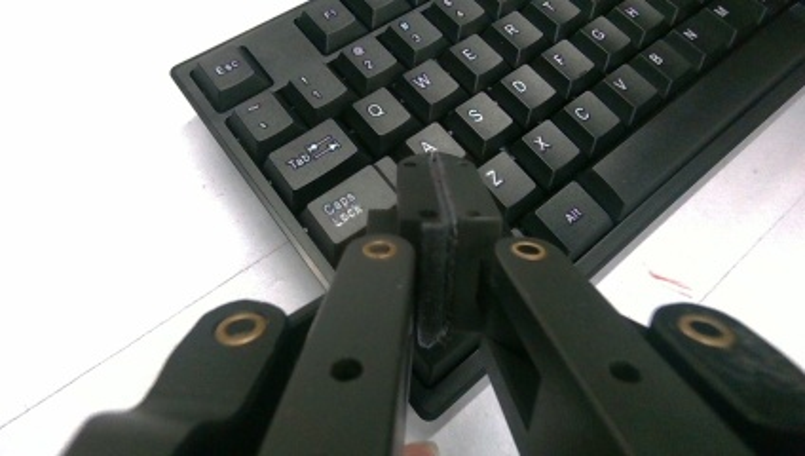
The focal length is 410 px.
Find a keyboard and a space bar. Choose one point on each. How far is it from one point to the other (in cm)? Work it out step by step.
Keyboard: pixel (593, 97), depth ≈ 12.8 cm
Space bar: pixel (640, 164), depth ≈ 12.1 cm
Difference across the image ≈ 2.4 cm
Depth difference = 12.8 - 12.1 = 0.7 cm
Distance = √(difference across the image² + depth difference²) = √(2.4² + 0.7²) = 2.5 cm
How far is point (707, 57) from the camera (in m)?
0.138
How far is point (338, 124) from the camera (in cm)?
12.3
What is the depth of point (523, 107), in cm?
12.4
